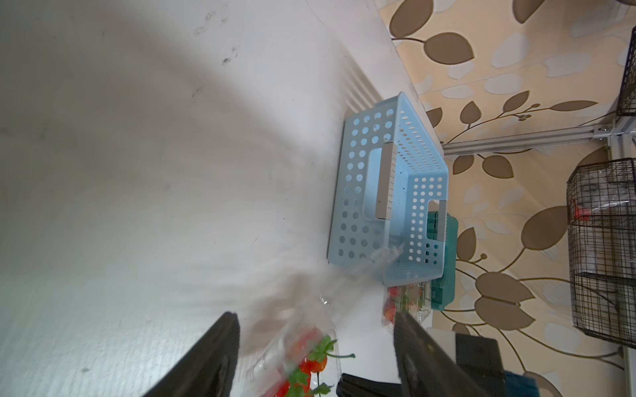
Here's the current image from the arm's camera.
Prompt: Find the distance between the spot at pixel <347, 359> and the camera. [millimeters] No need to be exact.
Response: 327

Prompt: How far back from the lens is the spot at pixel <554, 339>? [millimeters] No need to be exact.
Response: 589

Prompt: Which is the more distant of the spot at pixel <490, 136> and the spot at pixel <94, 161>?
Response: spot at pixel <490, 136>

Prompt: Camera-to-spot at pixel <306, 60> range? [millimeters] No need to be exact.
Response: 257

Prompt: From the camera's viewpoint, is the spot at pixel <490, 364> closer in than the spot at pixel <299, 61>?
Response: Yes.

